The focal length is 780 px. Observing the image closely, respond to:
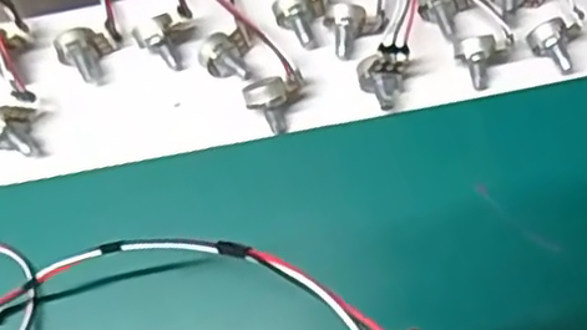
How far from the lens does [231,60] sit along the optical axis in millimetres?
308

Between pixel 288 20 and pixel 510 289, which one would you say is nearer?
pixel 510 289

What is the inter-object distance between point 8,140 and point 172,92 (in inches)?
2.47

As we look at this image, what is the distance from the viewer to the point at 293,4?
30.8cm

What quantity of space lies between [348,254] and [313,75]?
72 millimetres

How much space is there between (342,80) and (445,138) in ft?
0.154

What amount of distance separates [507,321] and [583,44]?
0.118 meters

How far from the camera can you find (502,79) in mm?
304

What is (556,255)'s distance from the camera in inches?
11.09

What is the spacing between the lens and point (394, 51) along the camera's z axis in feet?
0.968

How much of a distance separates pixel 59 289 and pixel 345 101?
5.04 inches

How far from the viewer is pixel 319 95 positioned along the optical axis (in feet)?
1.015

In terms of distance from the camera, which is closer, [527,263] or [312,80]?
[527,263]

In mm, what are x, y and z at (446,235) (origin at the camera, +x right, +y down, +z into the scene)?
(58, 27, 294)

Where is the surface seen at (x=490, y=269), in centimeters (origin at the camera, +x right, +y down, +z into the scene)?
(7.3, 3.9, 28.6)

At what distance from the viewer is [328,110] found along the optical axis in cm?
30.8

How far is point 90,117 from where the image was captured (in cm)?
31.9

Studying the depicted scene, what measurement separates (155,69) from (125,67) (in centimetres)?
1.2

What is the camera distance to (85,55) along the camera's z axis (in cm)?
31.2

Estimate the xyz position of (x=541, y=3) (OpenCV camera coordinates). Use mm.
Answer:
(102, -67, 314)
